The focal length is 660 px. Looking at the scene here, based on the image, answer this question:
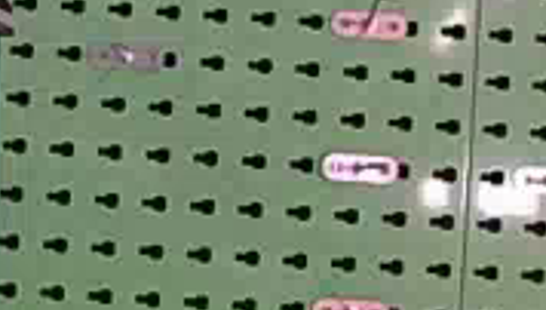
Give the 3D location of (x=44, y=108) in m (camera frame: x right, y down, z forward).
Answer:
(-0.246, -0.049, 0.725)

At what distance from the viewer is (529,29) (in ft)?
2.358

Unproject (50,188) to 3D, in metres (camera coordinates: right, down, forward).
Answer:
(-0.239, 0.037, 0.719)

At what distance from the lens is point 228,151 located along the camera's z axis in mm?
718

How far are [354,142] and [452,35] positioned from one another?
0.169 meters

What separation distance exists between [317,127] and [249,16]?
0.140 m

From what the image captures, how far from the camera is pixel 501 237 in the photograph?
2.320ft

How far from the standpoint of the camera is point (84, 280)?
714 millimetres

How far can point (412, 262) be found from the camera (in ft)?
2.322

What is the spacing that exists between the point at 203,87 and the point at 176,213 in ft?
0.456

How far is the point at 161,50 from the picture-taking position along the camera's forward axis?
0.725m

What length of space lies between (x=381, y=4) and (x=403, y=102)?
10.9 centimetres

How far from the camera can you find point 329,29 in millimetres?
723

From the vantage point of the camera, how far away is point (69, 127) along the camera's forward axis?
72.3cm

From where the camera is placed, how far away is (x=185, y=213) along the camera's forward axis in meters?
0.715

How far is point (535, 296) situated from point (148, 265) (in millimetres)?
420

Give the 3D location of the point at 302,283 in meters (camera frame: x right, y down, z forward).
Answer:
(0.032, 0.139, 0.709)

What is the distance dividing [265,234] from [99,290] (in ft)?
0.616
